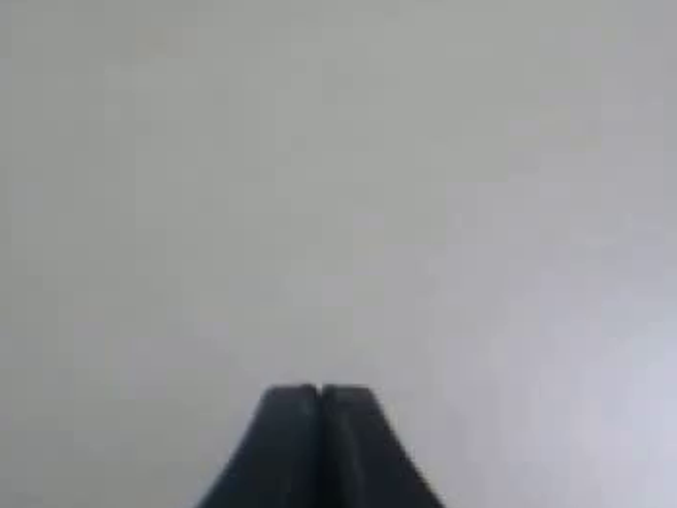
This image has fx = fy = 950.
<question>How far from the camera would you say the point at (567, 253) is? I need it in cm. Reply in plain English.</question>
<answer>The depth of the point at (567, 253) is 44 centimeters.</answer>
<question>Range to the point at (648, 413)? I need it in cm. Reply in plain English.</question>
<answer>The point at (648, 413) lies at roughly 40 centimeters from the camera.</answer>
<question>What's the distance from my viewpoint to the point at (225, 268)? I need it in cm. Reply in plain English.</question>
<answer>The estimated depth of the point at (225, 268) from the camera is 35 centimeters.</answer>
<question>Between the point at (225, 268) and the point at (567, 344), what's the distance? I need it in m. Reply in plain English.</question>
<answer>The actual distance between the point at (225, 268) and the point at (567, 344) is close to 0.15 meters.</answer>
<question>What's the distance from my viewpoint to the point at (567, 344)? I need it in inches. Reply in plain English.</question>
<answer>The estimated depth of the point at (567, 344) from the camera is 16 inches.</answer>
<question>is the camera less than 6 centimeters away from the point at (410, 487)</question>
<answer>no</answer>
